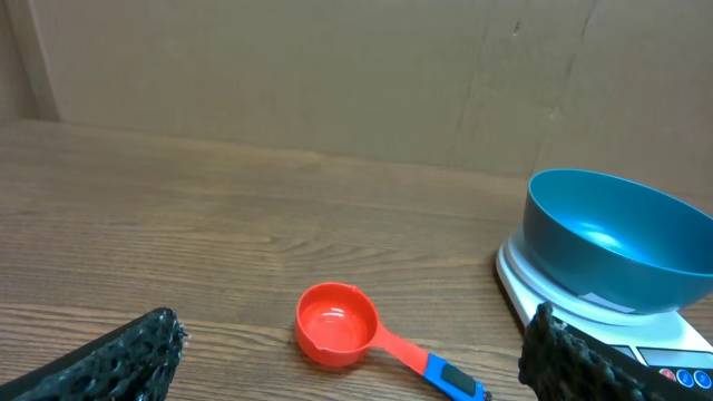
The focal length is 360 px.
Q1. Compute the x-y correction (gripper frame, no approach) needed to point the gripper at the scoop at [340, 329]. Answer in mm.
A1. Left by 13 mm, down by 148 mm.

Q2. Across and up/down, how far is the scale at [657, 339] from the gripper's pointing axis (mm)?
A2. Right by 254 mm, down by 165 mm.

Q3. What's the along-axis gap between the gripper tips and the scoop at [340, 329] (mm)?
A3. 145 mm.

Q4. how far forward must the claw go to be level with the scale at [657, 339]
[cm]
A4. 15.0 cm.

